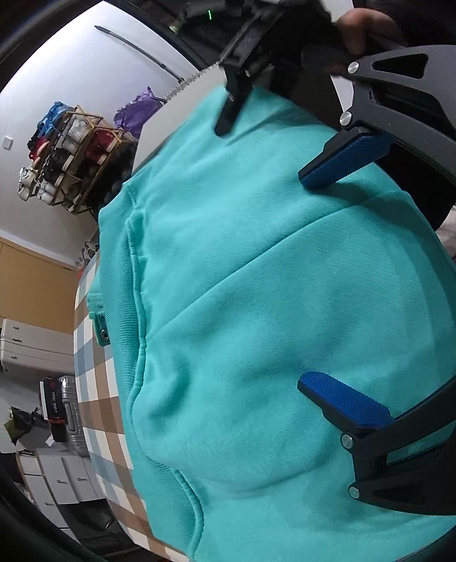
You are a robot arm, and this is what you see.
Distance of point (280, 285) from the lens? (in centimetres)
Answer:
10.0 centimetres
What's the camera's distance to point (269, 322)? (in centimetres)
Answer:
10.0 centimetres
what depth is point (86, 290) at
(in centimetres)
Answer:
41.9 centimetres
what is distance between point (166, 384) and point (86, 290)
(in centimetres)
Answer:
44.1 centimetres
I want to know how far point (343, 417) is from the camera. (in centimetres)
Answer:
6.1 centimetres
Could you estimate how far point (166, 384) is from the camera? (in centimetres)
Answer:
11.8 centimetres
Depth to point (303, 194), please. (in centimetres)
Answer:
10.5 centimetres
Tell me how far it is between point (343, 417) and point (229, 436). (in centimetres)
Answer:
6.1 centimetres
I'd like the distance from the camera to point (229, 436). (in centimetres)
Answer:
9.1 centimetres
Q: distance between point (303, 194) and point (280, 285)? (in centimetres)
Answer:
5.0 centimetres
